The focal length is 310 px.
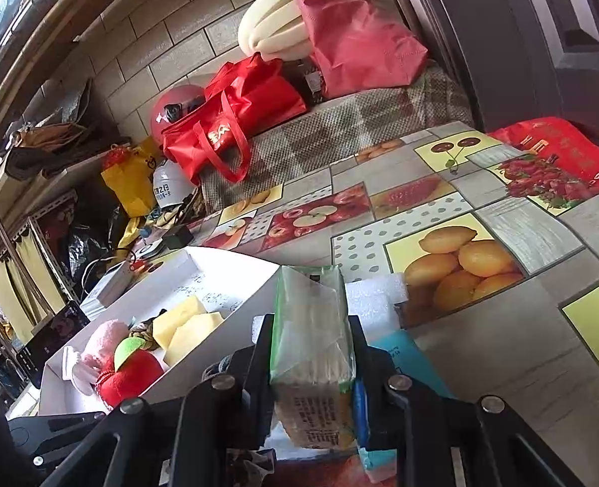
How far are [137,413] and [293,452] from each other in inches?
4.92

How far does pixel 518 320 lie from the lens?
0.510ft

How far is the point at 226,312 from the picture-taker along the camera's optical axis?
32.1 centimetres

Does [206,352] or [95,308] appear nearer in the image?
[206,352]

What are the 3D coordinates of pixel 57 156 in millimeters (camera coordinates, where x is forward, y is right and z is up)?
(782, -827, 292)

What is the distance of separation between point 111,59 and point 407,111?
1.221 metres

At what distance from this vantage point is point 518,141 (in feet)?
1.767

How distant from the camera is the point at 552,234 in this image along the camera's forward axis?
7.43 inches

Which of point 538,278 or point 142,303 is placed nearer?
point 538,278

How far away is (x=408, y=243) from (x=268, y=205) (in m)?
0.358

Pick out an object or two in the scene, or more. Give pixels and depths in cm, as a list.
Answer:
- white helmet (170, 189): 94.9 cm
- tissue pack (312, 409): 8.7 cm

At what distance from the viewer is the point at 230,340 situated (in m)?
0.237

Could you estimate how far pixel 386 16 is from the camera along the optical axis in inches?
22.29

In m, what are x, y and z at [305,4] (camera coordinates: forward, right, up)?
(0.566, 0.007, 0.558)

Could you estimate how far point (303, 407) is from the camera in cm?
8.7

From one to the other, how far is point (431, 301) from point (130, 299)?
1.306 ft

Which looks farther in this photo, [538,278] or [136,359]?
[136,359]

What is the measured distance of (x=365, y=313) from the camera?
169 mm
